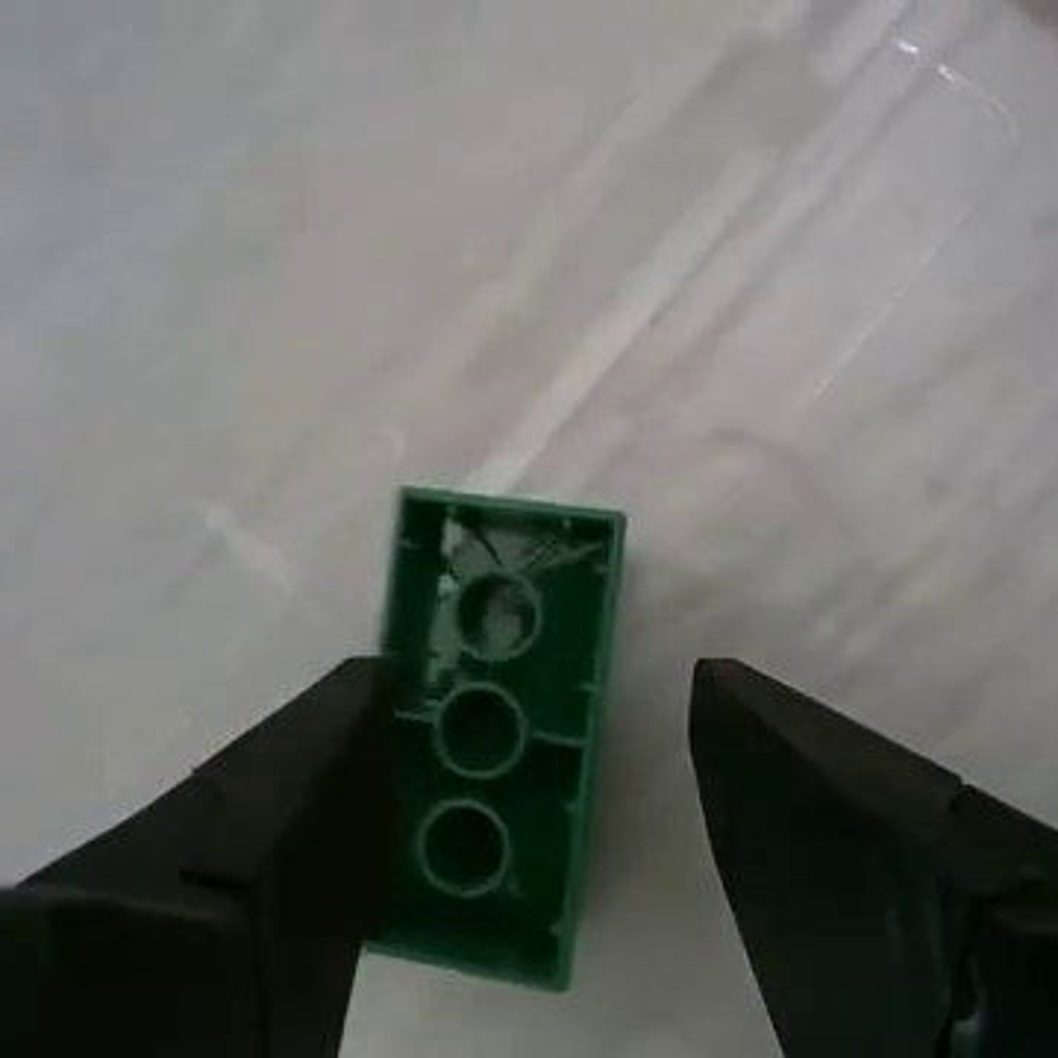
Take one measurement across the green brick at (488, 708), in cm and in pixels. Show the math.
True span ≈ 6.1 cm
Endpoints: (457, 968), (514, 501)
Span in pixels = √((514 − 457)² + (968 − 501)²) = 470 px
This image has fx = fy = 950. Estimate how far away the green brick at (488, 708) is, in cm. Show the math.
Distance from the camera = focal length × true span ÷ span in pixels = 950 × 6.1 ÷ 470 = 12.3 cm
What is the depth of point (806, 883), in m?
0.076
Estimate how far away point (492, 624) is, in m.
0.128
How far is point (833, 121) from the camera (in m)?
0.147
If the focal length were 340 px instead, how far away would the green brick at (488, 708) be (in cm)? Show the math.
Distance from the camera = focal length × true span ÷ span in pixels = 340 × 6.1 ÷ 470 = 4.4 cm
